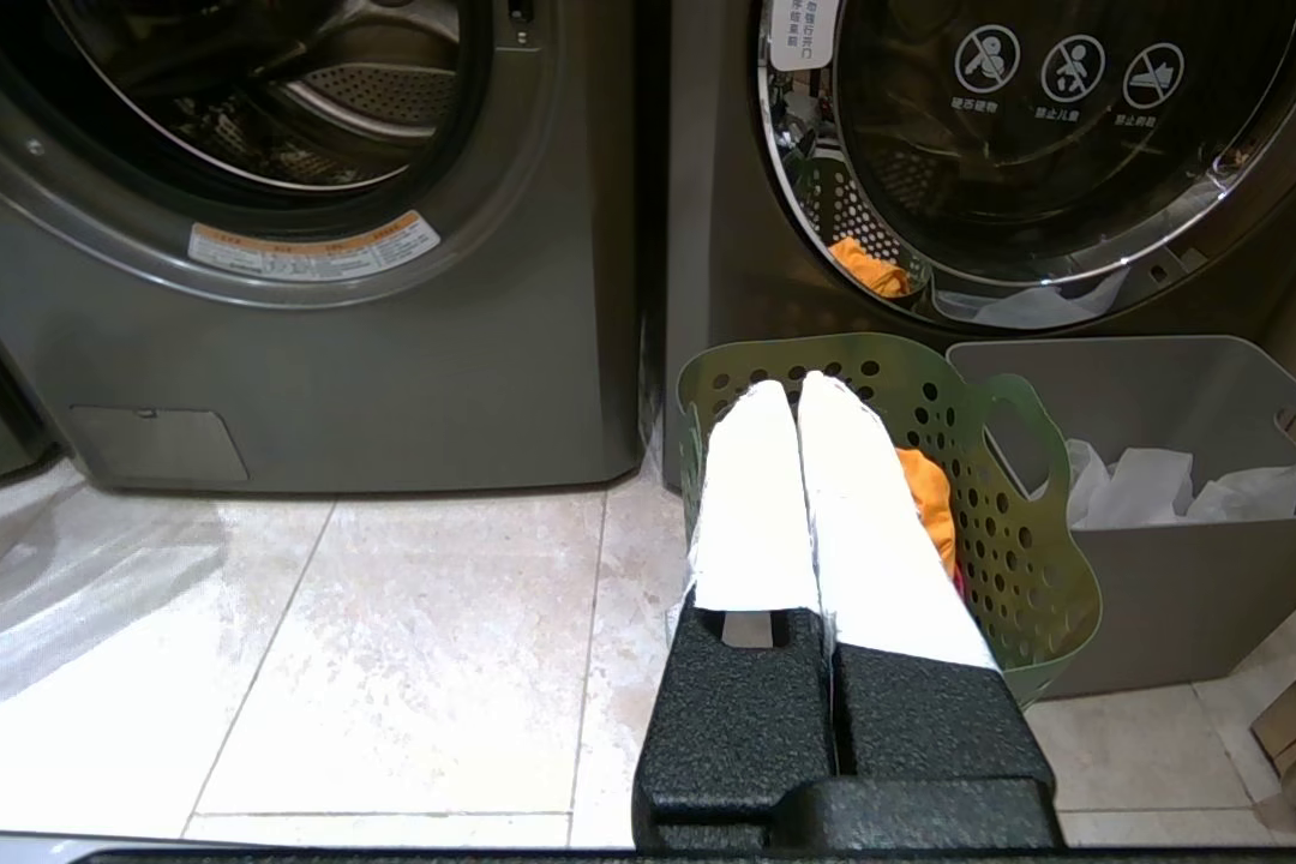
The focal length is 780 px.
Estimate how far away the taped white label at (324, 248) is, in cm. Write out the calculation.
True size ~ 24.9 cm
Edges: (189, 256), (438, 242)
Apparent size = sqrt((438 - 189)**2 + (256 - 242)**2) = 249 px
Distance from the camera = focal length * true size / apparent size = 780 * 24.9 / 249 = 78.0 cm
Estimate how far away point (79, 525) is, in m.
0.914
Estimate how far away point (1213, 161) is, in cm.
73.3
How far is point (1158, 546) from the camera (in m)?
0.645
